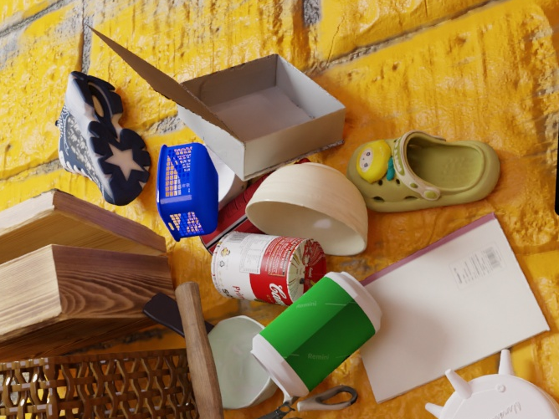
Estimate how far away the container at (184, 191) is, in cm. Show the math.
Edges: (185, 143), (189, 237)
Physical span: about 12.1 cm
Span in the image = sqrt((189 - 185)^2 + (237 - 143)^2) = 94 px
Focal length: about 770 px
Distance from the camera = focal length * physical span / span in the image = 770 * 12.1 / 94 = 99.1 cm
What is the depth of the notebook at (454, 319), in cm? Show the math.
Edges: (360, 354), (527, 281)
Physical span: about 20.9 cm
Span in the image = sqrt((527 - 360)^2 + (354 - 281)^2) = 182 px
Distance from the camera = focal length * physical span / span in the image = 770 * 20.9 / 182 = 88.4 cm
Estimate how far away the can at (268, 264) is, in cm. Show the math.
Edges: (211, 259), (326, 272)
Physical span: about 14.4 cm
Span in the image = sqrt((326 - 211)^2 + (272 - 259)^2) = 116 px
Distance from the camera = focal length * physical span / span in the image = 770 * 14.4 / 116 = 95.6 cm
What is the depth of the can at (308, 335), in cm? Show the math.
Edges: (270, 376), (367, 290)
Physical span: about 14.7 cm
Span in the image = sqrt((367 - 270)^2 + (376 - 290)^2) = 130 px
Distance from the camera = focal length * physical span / span in the image = 770 * 14.7 / 130 = 87.1 cm
